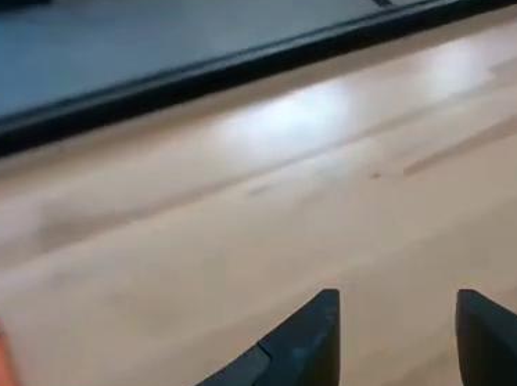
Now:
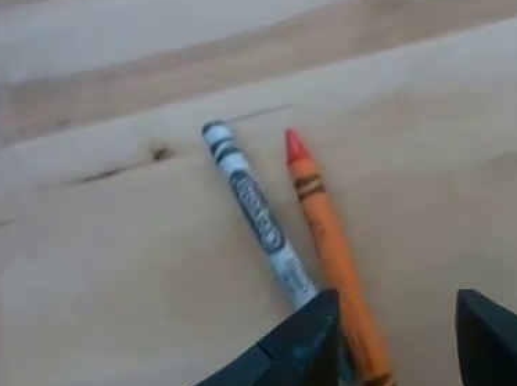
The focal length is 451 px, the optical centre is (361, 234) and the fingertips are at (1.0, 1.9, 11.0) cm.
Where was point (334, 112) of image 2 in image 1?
[11, 290]
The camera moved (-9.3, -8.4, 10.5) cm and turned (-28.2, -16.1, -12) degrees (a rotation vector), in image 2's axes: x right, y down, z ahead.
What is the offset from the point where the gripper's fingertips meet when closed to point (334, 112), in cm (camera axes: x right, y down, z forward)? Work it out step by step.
Match in image 1: (11, 290)
Lens distortion: small
Without the rotation = (11, 290) rotated by (28.2, 16.1, 12) degrees = (179, 10)
Shift in x = 179 − 334 = -155 px
Pixels from centre = 179 − 361 = -182 px
Depth = (focal length × move right − pixels from centre × move ahead) / shift = (451 × (-9.3) − (-182) × 10.5) / (-155) = (-4194.3 − (-1911)) / (-155) = -2283.3 / (-155) = 14.7 cm
Right of the camera = (x − centre x) × depth / focal length = (334 − 361) × 14.7 / 451 = -0.9 cm
Down from the camera = (y − centre y) × depth / focal length = (112 − 234) × 14.7 / 451 = -4.0 cm
Offset = (right, down, depth) − fingertips = (-0.9, -4.0, 14.7) − (1.0, 1.9, 11.0) = (-1.9, -5.9, 3.7) cm
Is that point where the fingertips would close? no
